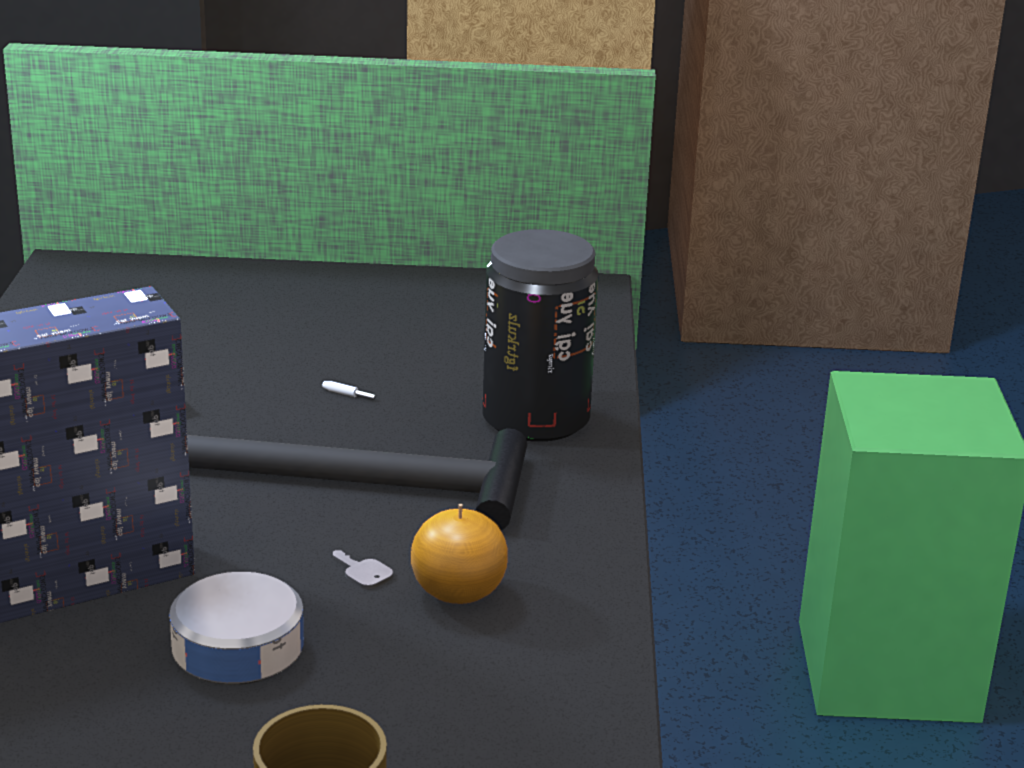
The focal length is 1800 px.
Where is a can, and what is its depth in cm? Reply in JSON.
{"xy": [237, 628], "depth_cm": 113.3}
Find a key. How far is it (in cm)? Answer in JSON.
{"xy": [364, 571], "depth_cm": 125.2}
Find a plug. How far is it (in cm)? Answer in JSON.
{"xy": [346, 390], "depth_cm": 149.0}
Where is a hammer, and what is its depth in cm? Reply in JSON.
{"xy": [377, 467], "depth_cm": 135.0}
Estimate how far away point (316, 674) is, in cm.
115.1
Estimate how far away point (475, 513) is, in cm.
122.0
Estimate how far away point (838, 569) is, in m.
2.461
